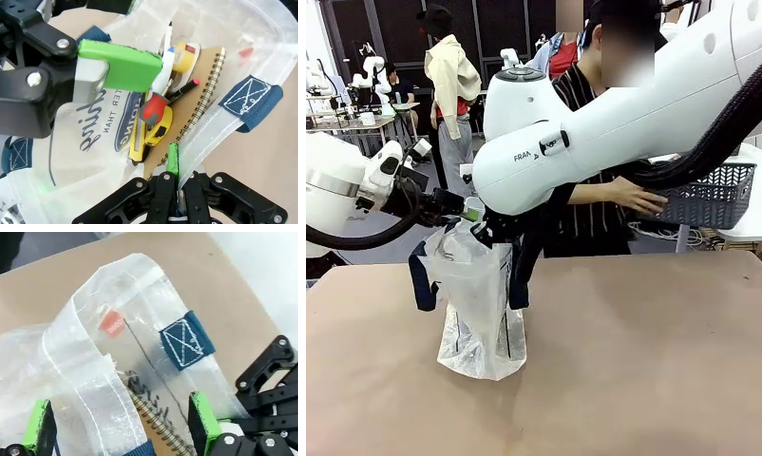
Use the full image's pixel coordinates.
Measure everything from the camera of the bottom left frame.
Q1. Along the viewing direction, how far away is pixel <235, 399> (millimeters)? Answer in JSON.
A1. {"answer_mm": 207}

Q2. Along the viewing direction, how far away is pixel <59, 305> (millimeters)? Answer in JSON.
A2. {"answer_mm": 418}

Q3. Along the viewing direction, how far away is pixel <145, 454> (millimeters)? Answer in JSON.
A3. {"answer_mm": 137}

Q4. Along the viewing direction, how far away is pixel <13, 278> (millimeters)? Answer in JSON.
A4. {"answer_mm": 387}

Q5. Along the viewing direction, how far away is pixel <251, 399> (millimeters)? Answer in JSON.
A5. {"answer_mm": 212}

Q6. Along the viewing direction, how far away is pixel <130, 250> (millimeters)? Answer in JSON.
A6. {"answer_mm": 566}

